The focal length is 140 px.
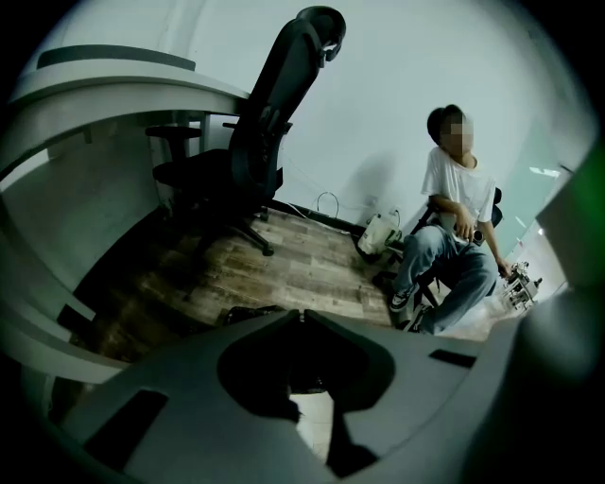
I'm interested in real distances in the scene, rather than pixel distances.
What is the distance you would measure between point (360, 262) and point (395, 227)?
381 millimetres

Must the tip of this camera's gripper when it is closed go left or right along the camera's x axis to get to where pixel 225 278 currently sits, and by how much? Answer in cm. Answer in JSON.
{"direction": "left", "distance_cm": 40.2}

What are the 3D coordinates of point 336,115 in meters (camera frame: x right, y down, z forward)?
(0.214, -0.799, 0.728)

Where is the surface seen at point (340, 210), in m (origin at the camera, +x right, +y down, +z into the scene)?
(0.331, -0.263, 1.198)

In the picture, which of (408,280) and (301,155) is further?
(301,155)

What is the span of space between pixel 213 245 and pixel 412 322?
128.0 cm

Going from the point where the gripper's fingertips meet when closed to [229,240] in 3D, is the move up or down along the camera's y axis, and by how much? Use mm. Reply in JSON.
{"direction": "up", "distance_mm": 54}

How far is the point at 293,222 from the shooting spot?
1.202 meters

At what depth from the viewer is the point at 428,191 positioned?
0.648m

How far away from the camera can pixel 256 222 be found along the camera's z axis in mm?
1059

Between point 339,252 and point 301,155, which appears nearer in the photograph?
point 301,155

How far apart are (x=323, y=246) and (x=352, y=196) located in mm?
473

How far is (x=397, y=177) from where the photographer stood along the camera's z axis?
0.952m

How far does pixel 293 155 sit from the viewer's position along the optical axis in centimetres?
92.9

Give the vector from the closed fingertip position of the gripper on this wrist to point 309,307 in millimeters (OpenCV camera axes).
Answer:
(28, 289, 579)

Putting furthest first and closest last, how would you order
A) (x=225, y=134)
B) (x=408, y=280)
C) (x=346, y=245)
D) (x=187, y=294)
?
(x=346, y=245) → (x=225, y=134) → (x=408, y=280) → (x=187, y=294)

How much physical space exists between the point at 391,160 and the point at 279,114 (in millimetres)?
843

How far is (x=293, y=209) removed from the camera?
1.237 m

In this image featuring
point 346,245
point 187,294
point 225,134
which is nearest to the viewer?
point 187,294

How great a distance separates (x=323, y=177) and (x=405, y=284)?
90.3 centimetres

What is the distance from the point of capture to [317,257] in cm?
97.4

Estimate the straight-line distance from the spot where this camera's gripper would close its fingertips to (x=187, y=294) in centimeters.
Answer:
72.4

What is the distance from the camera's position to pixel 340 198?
1.128 m

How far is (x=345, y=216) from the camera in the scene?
123.6 centimetres

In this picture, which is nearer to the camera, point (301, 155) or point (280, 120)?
point (280, 120)

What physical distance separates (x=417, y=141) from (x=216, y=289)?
5.202 feet

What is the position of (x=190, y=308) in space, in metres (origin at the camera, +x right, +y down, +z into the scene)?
(-0.497, 0.302, 0.504)
